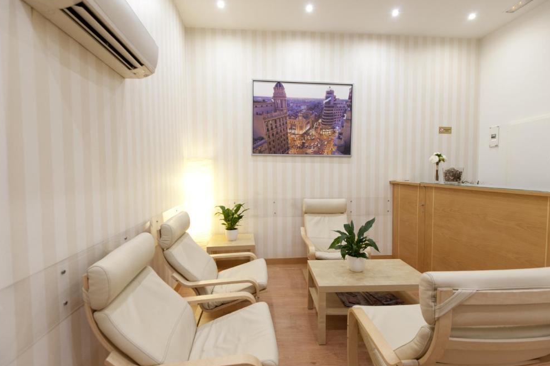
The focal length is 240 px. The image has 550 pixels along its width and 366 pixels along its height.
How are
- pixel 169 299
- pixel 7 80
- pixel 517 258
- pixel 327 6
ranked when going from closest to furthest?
pixel 7 80 → pixel 169 299 → pixel 517 258 → pixel 327 6

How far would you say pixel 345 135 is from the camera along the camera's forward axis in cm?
374

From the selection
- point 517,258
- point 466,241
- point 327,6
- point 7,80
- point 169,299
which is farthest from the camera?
point 327,6

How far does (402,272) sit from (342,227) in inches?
51.8

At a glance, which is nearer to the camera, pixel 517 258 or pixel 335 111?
pixel 517 258

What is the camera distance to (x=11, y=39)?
0.91m

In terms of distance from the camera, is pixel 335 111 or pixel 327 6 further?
pixel 335 111

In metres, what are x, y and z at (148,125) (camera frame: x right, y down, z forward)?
(-1.13, -0.52, 2.18)

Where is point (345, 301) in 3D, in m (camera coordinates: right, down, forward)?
(0.65, 1.10, 2.22)

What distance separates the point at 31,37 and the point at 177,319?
1.55m

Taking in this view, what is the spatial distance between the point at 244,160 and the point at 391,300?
2.54 m

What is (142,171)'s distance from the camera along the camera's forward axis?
6.62ft

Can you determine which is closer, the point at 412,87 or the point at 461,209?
the point at 461,209

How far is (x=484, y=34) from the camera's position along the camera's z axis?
3712mm

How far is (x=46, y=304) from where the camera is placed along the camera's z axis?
1.02 metres

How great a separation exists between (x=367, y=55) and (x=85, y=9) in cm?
372

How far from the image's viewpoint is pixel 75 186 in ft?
4.01

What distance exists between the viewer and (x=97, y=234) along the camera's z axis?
1388mm

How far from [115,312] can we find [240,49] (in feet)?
11.7

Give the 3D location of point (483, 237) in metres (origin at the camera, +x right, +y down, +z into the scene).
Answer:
(2.03, 0.53, 2.35)

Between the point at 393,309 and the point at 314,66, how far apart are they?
11.0 ft

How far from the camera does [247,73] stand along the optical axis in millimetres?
3595

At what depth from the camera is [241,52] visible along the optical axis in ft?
11.7
